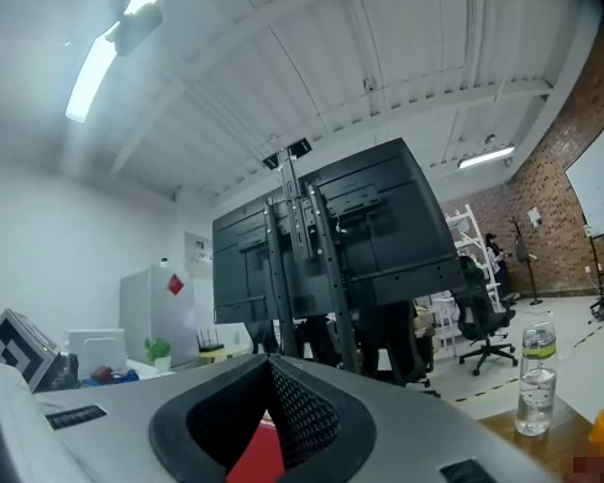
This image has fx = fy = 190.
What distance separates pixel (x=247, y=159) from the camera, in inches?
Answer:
108.8 in.
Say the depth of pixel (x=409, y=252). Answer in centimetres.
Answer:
77.2 cm.
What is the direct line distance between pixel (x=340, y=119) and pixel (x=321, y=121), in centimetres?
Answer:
27.1 cm.
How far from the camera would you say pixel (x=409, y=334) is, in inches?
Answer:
52.2 in.
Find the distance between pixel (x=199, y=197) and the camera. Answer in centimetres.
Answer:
303.8 cm.
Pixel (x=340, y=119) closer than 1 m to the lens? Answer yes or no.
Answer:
No.
